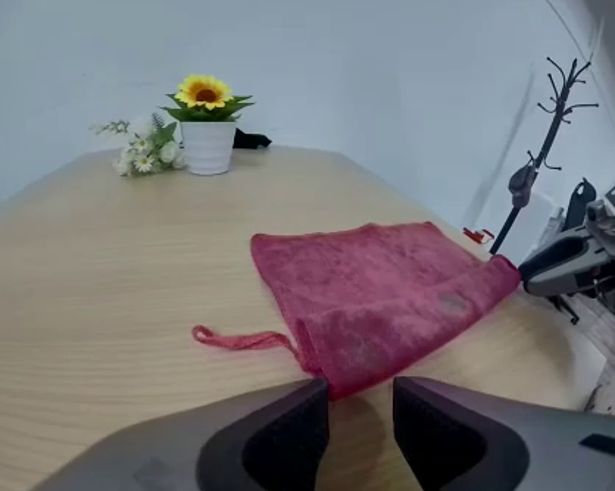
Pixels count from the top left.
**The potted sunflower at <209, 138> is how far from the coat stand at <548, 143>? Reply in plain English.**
The Euclidean distance from the coat stand at <548, 143> to the potted sunflower at <209, 138> measures 64.5 inches.

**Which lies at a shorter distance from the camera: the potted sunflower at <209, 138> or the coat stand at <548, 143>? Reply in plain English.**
Looking at the potted sunflower at <209, 138> and the coat stand at <548, 143>, the camera sits closer to the potted sunflower.

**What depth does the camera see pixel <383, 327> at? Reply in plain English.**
Pixel <383, 327> lies at roughly 4.8 inches from the camera.

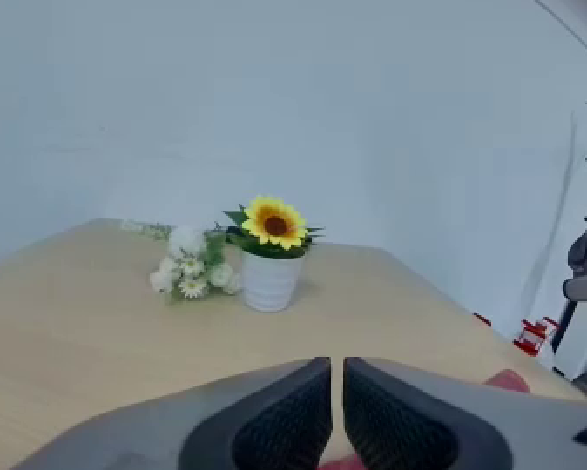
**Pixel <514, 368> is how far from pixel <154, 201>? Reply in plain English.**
The Euclidean distance from pixel <154, 201> to pixel <514, 368> measures 39.4 inches.

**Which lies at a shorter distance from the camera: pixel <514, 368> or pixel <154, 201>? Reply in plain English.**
Looking at pixel <514, 368> and pixel <154, 201>, the camera sits closer to pixel <514, 368>.

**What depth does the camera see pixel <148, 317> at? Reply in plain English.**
Pixel <148, 317> lies at roughly 14.0 inches from the camera.

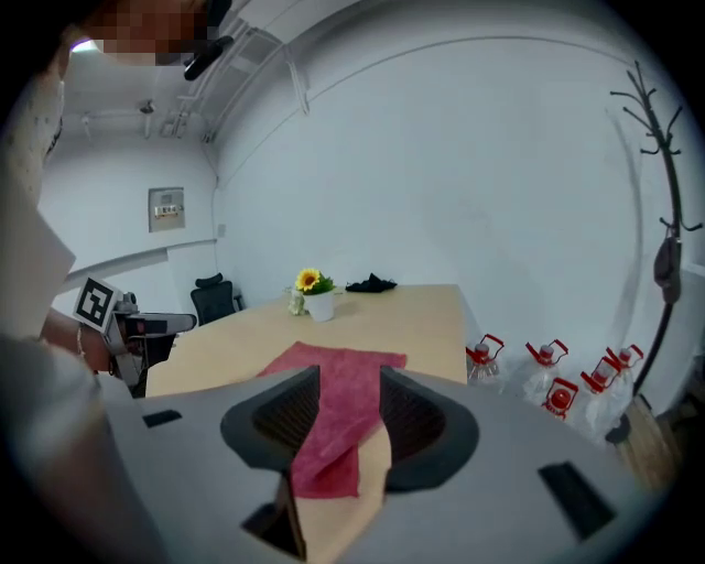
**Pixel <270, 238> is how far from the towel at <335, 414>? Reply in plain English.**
The Euclidean distance from the towel at <335, 414> to pixel <270, 238> measures 56.9 inches.

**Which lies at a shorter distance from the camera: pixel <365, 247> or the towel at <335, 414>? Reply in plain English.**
Looking at pixel <365, 247> and the towel at <335, 414>, the camera sits closer to the towel at <335, 414>.

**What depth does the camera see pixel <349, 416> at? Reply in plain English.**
Pixel <349, 416> lies at roughly 7.6 inches from the camera.

